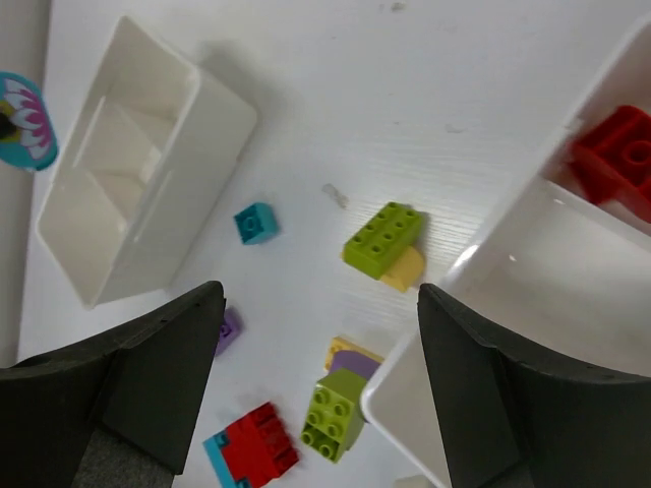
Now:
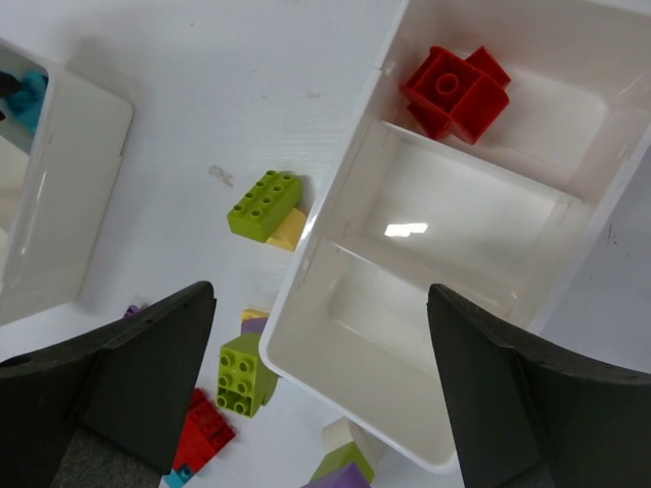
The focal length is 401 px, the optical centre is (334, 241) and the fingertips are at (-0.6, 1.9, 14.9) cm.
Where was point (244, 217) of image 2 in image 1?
[362, 250]
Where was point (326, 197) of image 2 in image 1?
[473, 252]
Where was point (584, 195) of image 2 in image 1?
out of view
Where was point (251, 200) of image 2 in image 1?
[371, 233]
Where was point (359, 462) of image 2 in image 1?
out of view
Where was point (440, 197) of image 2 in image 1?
[583, 266]
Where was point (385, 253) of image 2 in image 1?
[500, 311]
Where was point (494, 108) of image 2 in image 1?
out of view
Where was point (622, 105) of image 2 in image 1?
out of view
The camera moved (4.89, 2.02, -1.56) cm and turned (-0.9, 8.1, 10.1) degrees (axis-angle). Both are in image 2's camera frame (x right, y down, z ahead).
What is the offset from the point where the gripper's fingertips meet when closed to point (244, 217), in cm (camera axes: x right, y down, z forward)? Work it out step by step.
In image 1: (362, 250)
Lens distortion: small
With the camera's turn undone = (362, 250) rotated by (0.9, -8.1, -10.1) degrees = (306, 244)
Parallax in x = 306 - 244 = 62 px
Pixels from centre = 306 - 334 = -28 px
Depth = (focal length · move right - pixels from centre · move ahead) / parallax = (401 · 4.89 - (-28) · (-1.56)) / 62 = (1960.89 - 43.68) / 62 = 1917.21 / 62 = 30.9 cm
Right of the camera = (x - centre x) · depth / focal length = (244 - 334) · 30.9 / 401 = -6.9 cm
Down from the camera = (y - centre y) · depth / focal length = (217 - 241) · 30.9 / 401 = -1.8 cm
Offset = (right, down, depth) - fingertips = (-6.9, -1.8, 30.9) - (-0.6, 1.9, 14.9) = (-6.3, -3.7, 16.0) cm
Between the fingers? no
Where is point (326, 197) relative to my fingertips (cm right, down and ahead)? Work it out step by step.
In image 1: (473, 252)
Lens distortion: small
With the camera's turn undone = (473, 252) rotated by (0.9, -8.1, -10.1) degrees = (412, 227)
Parallax in x = 412 - 326 = 86 px
Pixels from centre = 412 - 334 = 78 px
Depth = (focal length · move right - pixels from centre · move ahead) / parallax = (401 · 4.89 - 78 · (-1.56)) / 86 = (1960.89 - (-121.68)) / 86 = 2082.57 / 86 = 24.2 cm
Right of the camera = (x - centre x) · depth / focal length = (326 - 334) · 24.2 / 401 = -0.5 cm
Down from the camera = (y - centre y) · depth / focal length = (197 - 241) · 24.2 / 401 = -2.7 cm
Offset = (right, down, depth) - fingertips = (-0.5, -2.7, 24.2) - (-0.6, 1.9, 14.9) = (0.1, -4.6, 9.3) cm
Between the fingers? no
